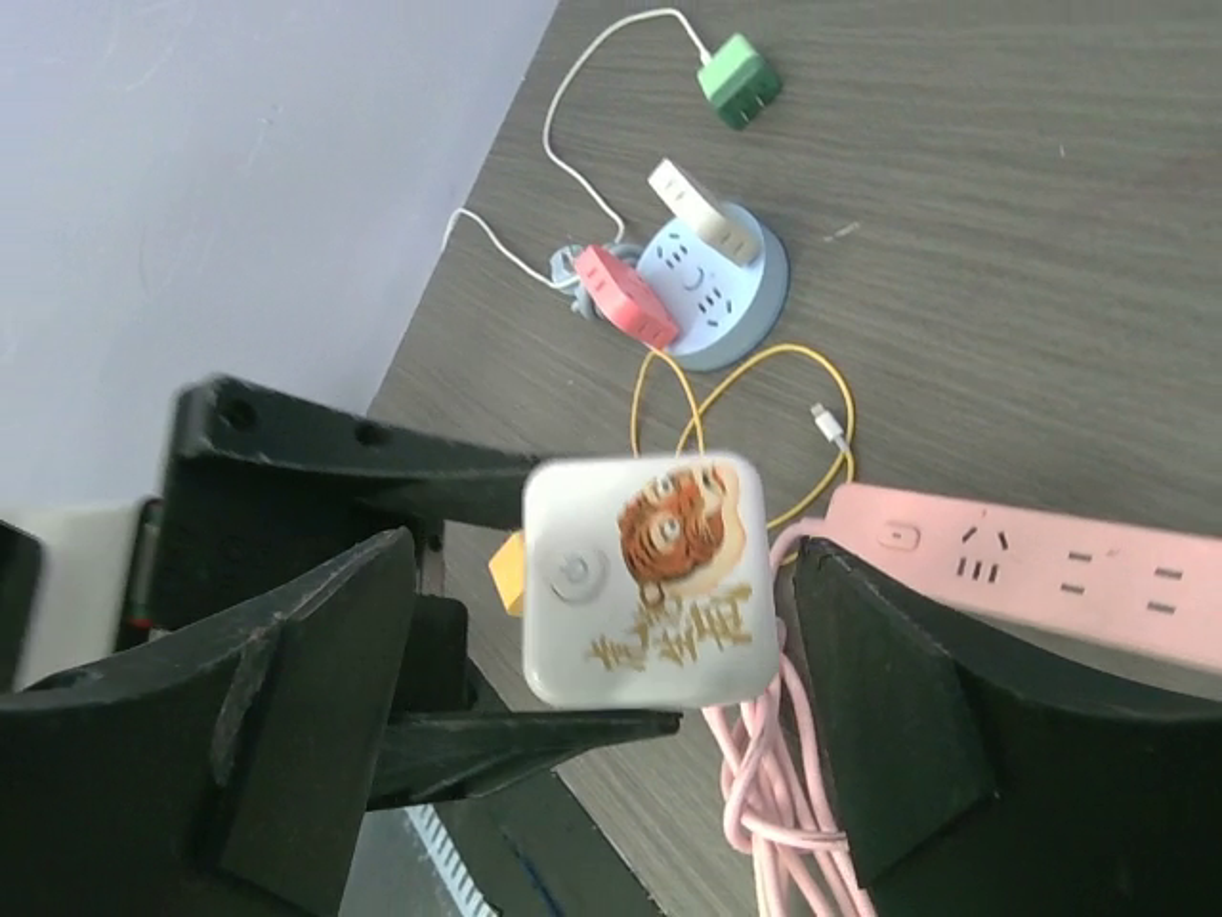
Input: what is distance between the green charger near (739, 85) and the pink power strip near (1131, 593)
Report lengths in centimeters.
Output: 36.8 cm.
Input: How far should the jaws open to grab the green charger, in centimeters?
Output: 4.1 cm.
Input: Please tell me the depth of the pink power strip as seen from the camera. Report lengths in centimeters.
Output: 26.8 cm.
